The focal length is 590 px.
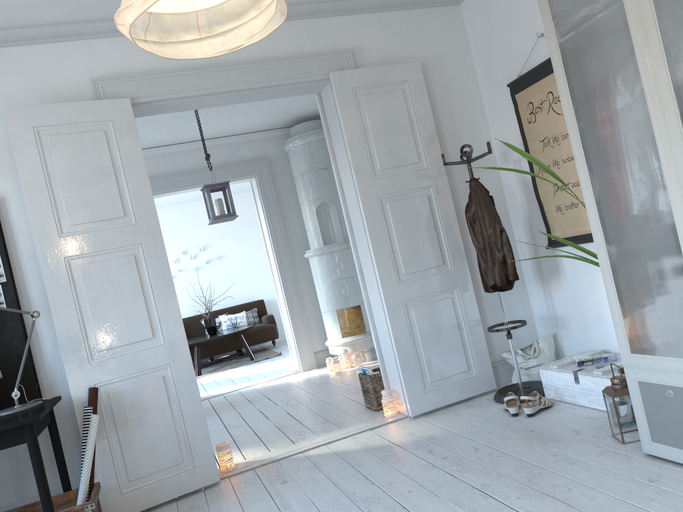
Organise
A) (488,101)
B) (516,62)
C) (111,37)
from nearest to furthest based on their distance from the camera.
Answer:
(111,37) < (516,62) < (488,101)

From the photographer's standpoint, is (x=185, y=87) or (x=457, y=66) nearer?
(x=185, y=87)

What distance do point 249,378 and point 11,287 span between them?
14.1 ft

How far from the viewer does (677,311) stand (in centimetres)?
427

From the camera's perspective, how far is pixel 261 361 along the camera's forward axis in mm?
8594

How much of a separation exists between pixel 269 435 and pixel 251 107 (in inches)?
125

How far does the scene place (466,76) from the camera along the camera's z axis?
4.29 m

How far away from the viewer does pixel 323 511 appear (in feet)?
9.03

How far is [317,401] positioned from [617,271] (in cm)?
272

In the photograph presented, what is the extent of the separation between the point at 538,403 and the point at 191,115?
4.02 meters

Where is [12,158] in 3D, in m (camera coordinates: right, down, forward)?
(-1.86, -0.61, 3.34)

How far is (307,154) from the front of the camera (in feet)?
21.4

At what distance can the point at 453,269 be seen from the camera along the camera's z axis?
13.3 ft

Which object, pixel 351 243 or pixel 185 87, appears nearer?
pixel 185 87

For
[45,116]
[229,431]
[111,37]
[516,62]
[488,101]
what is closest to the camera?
[45,116]

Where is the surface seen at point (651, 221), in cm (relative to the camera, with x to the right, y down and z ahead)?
(234, -34, 447)

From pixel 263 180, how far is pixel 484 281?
3.67 m

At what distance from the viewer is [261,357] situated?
29.6ft

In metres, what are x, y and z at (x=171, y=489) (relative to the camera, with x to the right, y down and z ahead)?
(-0.97, 1.27, 3.37)

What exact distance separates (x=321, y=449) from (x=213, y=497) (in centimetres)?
73

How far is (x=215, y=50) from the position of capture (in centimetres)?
127

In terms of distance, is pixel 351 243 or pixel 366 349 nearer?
pixel 351 243

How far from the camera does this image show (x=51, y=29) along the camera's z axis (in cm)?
337
